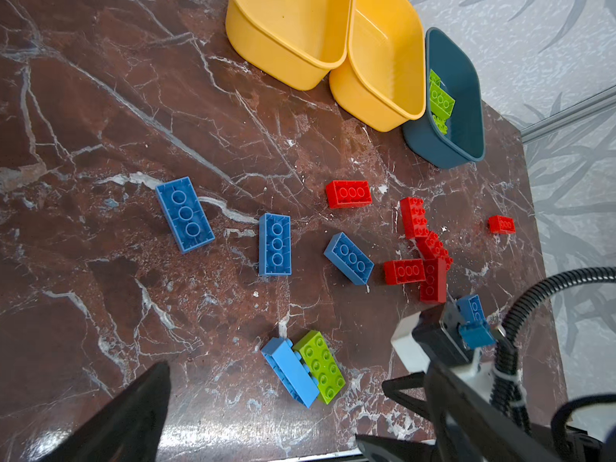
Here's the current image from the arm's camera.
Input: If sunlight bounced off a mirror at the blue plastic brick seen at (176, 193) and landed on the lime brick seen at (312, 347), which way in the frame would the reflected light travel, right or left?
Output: Right
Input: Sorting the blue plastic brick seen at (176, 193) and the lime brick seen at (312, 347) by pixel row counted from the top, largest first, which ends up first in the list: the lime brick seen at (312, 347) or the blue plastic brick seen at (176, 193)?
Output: The lime brick
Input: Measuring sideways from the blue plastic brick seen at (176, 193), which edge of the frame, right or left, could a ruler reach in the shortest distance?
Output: Left
